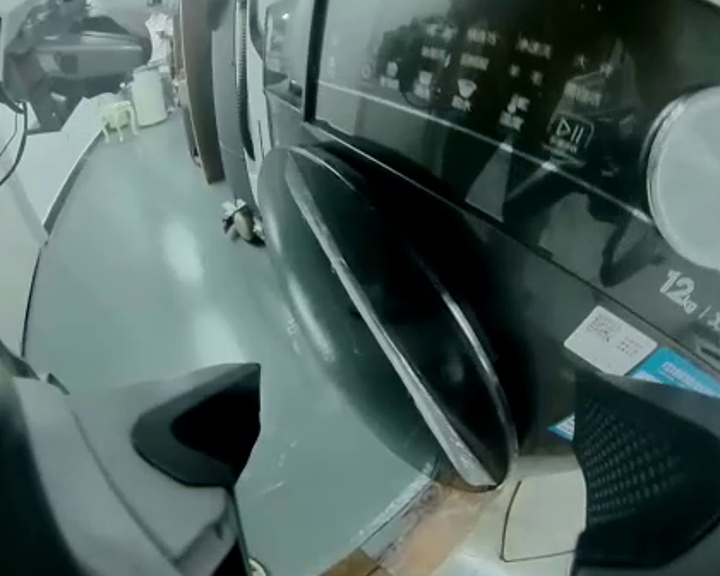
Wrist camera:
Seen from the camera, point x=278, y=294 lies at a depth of 101.9 centimetres.
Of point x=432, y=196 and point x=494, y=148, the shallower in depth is point x=494, y=148.
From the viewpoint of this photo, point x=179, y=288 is 100.8 centimetres away.
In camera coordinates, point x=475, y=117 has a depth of 9.9 centimetres.
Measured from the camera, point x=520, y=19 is 5.8 centimetres away.
